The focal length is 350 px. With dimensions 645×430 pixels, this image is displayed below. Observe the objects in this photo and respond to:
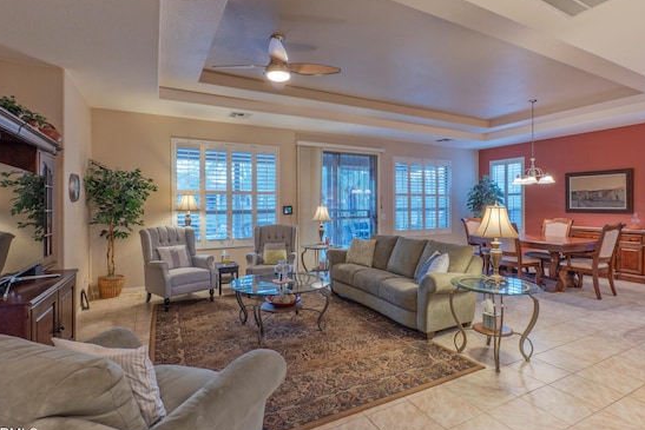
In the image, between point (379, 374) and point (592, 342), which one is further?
point (592, 342)

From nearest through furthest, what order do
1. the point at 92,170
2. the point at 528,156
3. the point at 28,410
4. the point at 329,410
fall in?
1. the point at 28,410
2. the point at 329,410
3. the point at 92,170
4. the point at 528,156

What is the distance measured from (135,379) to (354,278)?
3.31 metres

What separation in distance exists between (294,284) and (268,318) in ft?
2.14

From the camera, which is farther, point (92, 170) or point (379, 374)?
point (92, 170)

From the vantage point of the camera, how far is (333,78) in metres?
4.61

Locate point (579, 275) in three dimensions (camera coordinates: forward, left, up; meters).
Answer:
(5.24, -3.89, -0.91)

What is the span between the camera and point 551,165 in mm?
7007

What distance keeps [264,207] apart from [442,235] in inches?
181

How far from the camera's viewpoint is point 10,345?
1.11 meters

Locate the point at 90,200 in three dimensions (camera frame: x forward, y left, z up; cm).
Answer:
(486, 319, 20)

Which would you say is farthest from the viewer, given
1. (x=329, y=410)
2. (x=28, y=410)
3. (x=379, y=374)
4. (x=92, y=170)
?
(x=92, y=170)

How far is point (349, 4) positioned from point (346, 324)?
308 cm

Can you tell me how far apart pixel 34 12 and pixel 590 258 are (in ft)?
22.7

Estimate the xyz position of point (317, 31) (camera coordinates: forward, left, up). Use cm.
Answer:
(333, 4, 178)

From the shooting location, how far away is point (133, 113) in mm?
5242

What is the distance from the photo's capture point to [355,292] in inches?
174

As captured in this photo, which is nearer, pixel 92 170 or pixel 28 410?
pixel 28 410

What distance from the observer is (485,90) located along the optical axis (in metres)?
5.04

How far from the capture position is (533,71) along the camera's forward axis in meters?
4.32

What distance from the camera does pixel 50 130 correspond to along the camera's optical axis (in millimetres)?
3101

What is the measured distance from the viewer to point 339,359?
9.73 ft

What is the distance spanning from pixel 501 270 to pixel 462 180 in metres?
3.12
